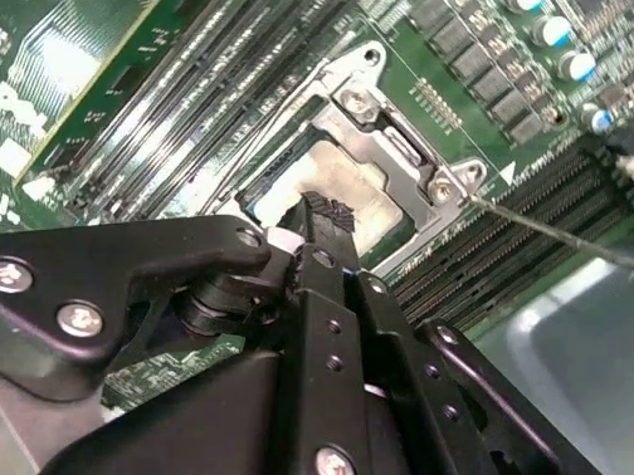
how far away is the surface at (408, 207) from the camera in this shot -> ~182 mm
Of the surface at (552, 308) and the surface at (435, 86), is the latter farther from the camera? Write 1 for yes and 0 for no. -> 0
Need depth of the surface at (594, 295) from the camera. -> ~198 mm
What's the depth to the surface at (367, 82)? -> ~167 mm
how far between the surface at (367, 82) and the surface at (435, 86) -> ~23 mm
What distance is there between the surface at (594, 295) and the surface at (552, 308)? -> ~16 mm
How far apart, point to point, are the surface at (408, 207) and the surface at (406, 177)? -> ~12 mm
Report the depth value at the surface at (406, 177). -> ~177 mm
